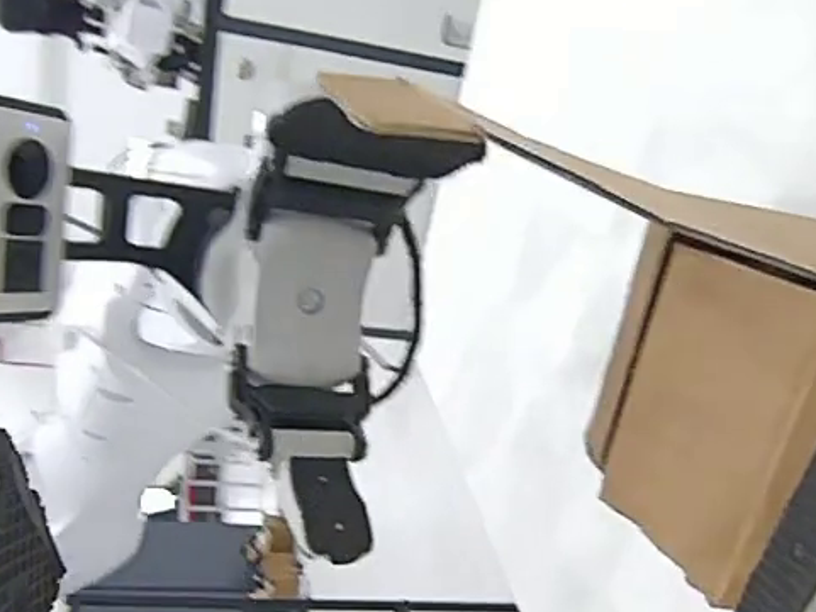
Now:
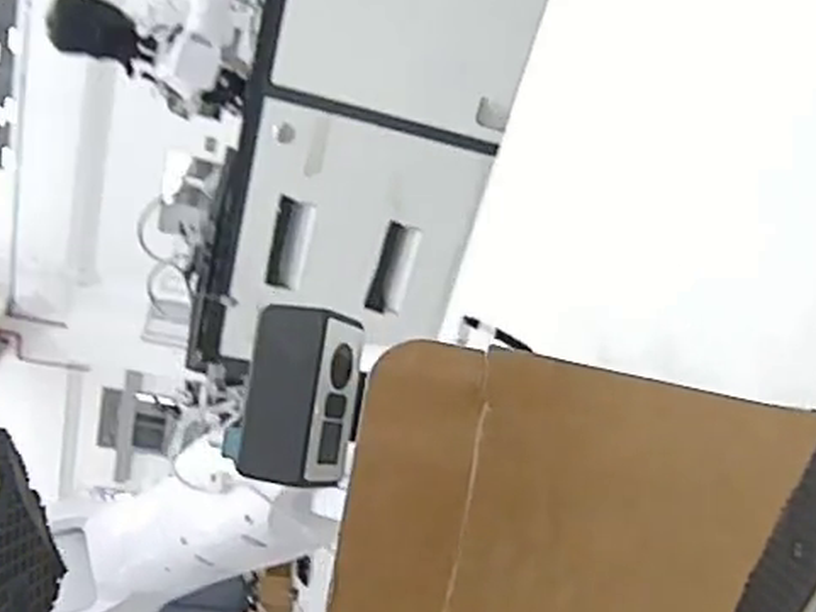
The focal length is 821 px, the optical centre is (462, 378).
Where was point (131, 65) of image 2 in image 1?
[80, 38]
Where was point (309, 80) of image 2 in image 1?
[265, 12]
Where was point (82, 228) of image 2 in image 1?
hidden
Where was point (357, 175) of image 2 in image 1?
hidden
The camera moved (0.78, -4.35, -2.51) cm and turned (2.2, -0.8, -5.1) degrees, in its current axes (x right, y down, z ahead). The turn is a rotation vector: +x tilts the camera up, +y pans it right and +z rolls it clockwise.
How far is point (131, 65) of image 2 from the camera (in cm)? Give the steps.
In image 1: (80, 38)
Lens distortion: small
Without the rotation = (80, 38) rotated by (-2.2, 0.8, 5.1) degrees = (129, 45)
Parallax in y = 45 - 65 = -20 px
Pixels from centre = 45 - 378 = -333 px
Depth = (focal length * move down - pixels from centre * move ahead) / parallax = (821 * (-4.35) - (-333) * (-2.51)) / (-20) = (-3571.35 - 835.83) / (-20) = -4407.18 / (-20) = 220.4 cm
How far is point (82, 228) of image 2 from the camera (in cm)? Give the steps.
In image 1: hidden, so can't triangulate
Estimated depth ≈ 597.6 cm
